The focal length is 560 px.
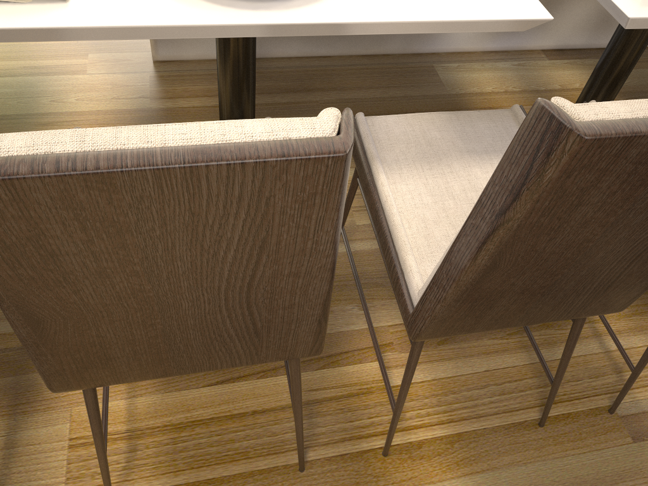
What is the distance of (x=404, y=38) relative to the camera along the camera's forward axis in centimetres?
218

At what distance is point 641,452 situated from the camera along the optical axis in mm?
1274

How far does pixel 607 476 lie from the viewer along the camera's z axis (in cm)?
123

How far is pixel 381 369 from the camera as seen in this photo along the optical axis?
119 centimetres

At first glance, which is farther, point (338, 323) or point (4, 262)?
point (338, 323)

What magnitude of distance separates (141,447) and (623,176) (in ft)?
3.41

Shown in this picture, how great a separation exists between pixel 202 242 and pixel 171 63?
1647 millimetres

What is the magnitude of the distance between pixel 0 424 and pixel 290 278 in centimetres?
89

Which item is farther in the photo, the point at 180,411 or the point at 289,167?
the point at 180,411

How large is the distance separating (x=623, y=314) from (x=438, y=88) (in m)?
1.02

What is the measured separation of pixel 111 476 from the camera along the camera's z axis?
3.70 ft

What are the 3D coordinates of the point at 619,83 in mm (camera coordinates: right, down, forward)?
(909, -419, 1723)

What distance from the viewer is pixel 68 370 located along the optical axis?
756mm

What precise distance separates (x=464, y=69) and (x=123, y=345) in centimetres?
185

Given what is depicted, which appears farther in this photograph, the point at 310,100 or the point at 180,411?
the point at 310,100

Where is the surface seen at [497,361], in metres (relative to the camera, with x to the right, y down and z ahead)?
(0.43, 0.35, 1.39)

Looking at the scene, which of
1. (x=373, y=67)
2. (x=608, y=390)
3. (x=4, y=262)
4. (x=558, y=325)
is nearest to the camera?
(x=4, y=262)

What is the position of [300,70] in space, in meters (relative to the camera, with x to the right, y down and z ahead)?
(-0.09, -0.55, 2.09)

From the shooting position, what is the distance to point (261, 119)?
50cm

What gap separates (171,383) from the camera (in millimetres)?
1264

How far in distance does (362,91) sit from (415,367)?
125 centimetres

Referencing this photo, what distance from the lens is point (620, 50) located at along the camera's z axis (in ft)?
5.41

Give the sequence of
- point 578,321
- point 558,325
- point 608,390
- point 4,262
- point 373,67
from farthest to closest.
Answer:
point 373,67 → point 558,325 → point 608,390 → point 578,321 → point 4,262
